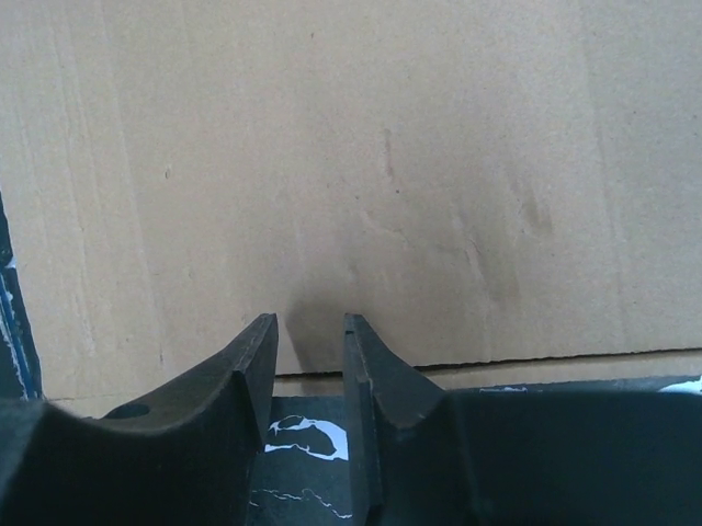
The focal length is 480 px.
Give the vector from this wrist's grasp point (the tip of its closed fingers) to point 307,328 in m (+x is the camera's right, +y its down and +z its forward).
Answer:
(-0.001, 0.002, 0.008)

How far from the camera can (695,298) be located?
123mm

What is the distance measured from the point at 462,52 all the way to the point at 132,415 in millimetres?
123

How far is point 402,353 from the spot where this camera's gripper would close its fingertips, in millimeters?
31

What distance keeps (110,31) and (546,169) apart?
0.158 m

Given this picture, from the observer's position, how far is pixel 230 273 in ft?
0.537

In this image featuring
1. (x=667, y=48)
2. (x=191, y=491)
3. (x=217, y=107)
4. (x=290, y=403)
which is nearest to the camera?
(x=191, y=491)

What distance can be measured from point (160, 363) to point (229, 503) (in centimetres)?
10.9

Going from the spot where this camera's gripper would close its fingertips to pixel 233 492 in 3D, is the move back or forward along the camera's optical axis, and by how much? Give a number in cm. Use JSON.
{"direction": "back", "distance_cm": 6.6}

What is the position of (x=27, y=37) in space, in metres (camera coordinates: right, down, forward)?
(-0.126, -0.088, 0.180)

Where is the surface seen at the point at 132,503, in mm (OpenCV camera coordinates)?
(-23, 25, 49)

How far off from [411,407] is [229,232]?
0.346 ft

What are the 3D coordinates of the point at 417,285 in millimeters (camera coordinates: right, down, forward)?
(20, 7, 144)

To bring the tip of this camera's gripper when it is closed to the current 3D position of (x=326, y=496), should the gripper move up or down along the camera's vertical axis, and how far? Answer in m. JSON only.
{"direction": "down", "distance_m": 0.095}

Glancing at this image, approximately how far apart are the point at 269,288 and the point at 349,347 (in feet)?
0.177

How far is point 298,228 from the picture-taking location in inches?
6.07

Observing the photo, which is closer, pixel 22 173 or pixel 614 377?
pixel 614 377

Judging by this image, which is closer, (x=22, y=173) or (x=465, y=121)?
(x=465, y=121)

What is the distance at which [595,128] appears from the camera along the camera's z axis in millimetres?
126

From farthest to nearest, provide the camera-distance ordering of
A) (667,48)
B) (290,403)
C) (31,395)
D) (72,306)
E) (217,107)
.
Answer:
(31,395) → (290,403) → (72,306) → (217,107) → (667,48)

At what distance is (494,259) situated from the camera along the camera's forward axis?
137 millimetres

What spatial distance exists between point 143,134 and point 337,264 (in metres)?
0.087

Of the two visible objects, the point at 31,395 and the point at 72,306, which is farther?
the point at 31,395

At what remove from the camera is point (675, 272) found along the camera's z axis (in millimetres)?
123

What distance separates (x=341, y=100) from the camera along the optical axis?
0.480 ft

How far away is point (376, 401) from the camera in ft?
0.256

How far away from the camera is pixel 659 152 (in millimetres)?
122
